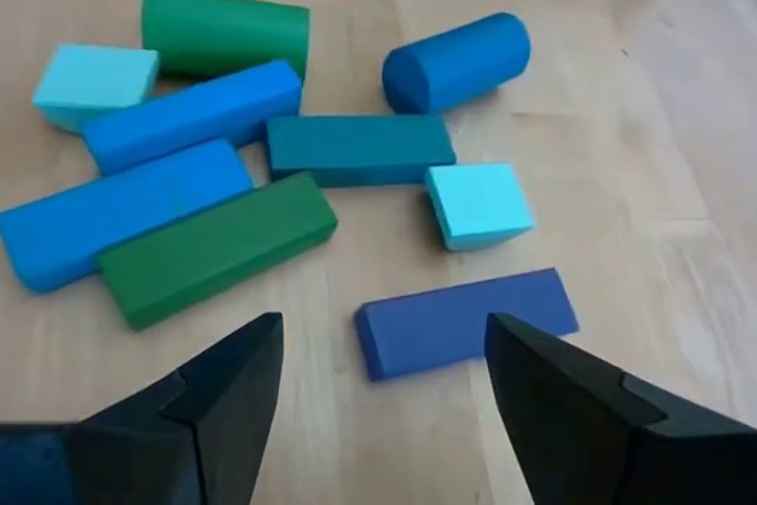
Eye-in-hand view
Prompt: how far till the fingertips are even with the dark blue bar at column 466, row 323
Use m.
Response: 0.039

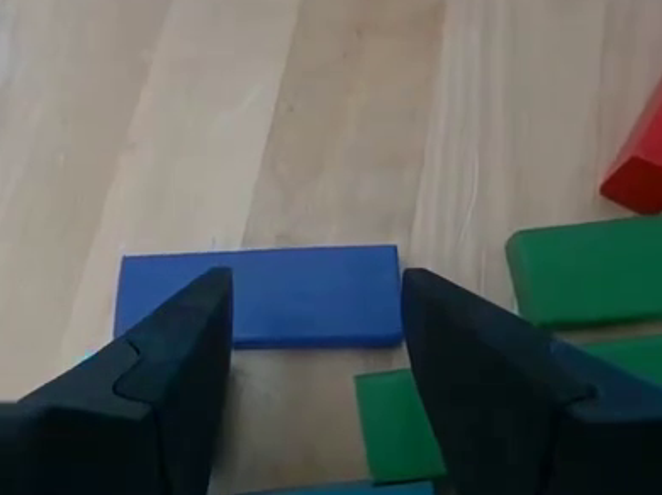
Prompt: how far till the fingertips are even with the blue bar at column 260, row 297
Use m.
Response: 0.029

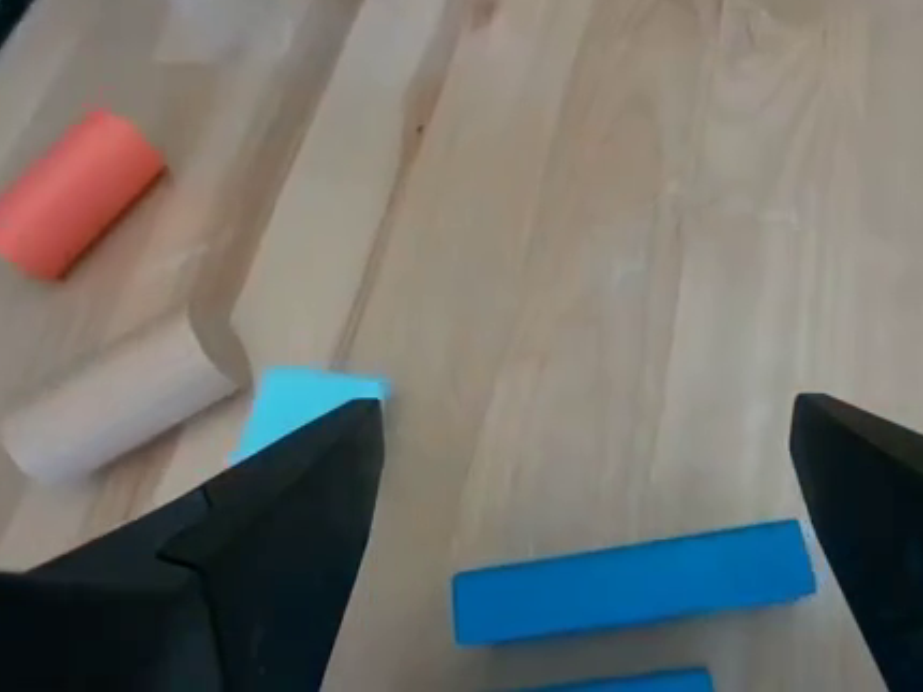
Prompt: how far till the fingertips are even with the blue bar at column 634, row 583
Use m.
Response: 0.022

